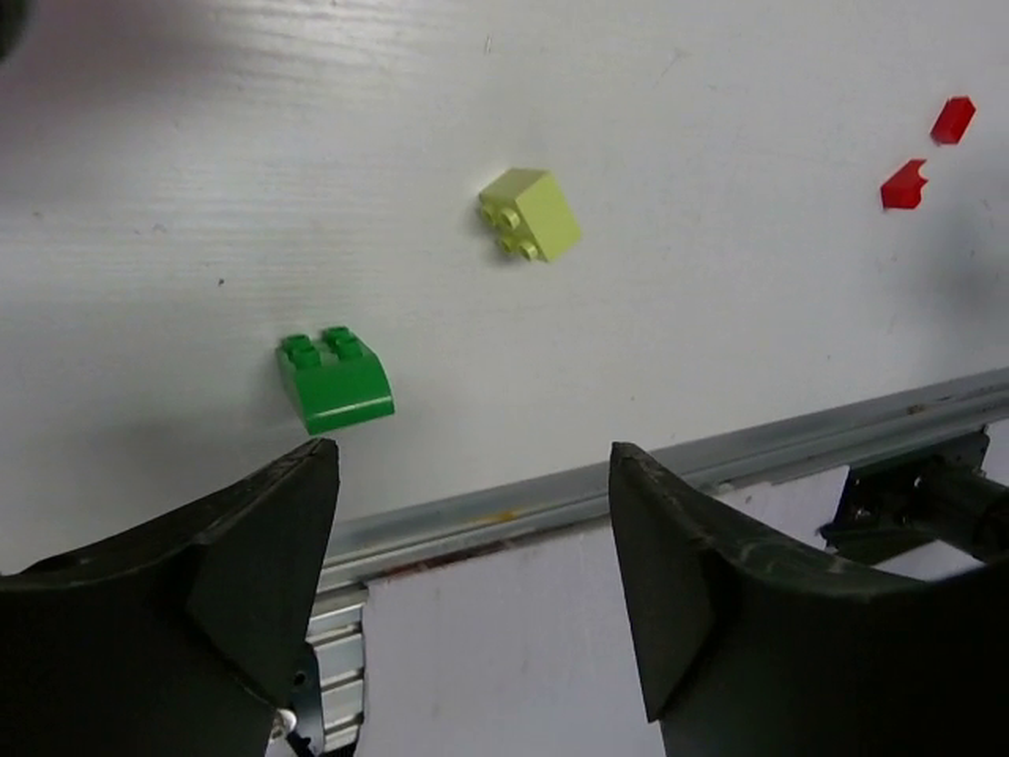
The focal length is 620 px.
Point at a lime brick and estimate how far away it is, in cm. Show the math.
Location: (528, 213)
Edges: (503, 173), (557, 258)
Size in the image = sqrt((557 - 503)^2 + (258 - 173)^2) = 101 px
Actual size: about 4.3 cm
Depth = focal length * actual size / size in the image = 620 * 4.3 / 101 = 26.4 cm
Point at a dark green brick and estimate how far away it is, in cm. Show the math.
Location: (335, 384)
Edges: (288, 390), (381, 364)
Size in the image = sqrt((381 - 288)^2 + (390 - 364)^2) = 97 px
Actual size: about 3.4 cm
Depth = focal length * actual size / size in the image = 620 * 3.4 / 97 = 21.7 cm
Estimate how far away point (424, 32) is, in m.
0.232
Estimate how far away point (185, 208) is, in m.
0.215
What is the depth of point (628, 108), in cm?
28.4
